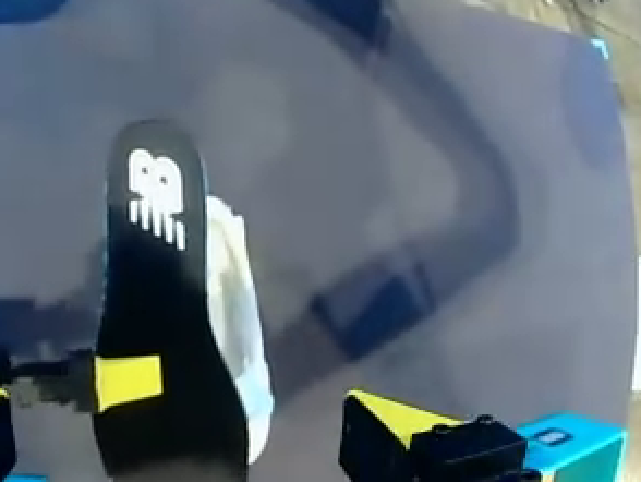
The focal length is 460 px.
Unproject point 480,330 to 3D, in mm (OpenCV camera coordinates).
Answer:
(228, 121, 609)

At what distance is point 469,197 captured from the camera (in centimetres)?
61.7

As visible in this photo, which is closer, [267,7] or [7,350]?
[7,350]

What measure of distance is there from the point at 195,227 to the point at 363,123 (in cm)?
37.4

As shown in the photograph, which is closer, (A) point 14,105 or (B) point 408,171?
(A) point 14,105

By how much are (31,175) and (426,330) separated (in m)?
0.52

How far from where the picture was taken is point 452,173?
610mm

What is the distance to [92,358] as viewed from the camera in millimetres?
199

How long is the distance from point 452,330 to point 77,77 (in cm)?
57.1

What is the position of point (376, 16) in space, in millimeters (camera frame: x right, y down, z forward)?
(95, -309, 597)

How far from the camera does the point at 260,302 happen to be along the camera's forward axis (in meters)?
0.52

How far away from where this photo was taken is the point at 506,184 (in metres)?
0.64

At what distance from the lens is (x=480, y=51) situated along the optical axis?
2.138 ft

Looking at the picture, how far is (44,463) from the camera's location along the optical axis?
42.5 cm

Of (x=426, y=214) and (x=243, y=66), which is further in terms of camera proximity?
(x=426, y=214)

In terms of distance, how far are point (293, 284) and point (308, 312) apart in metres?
0.04

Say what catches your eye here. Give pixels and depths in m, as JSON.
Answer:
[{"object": "insole", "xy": [164, 345], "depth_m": 0.235}, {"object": "shoe", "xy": [245, 323], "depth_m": 0.409}]

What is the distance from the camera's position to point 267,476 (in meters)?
0.51
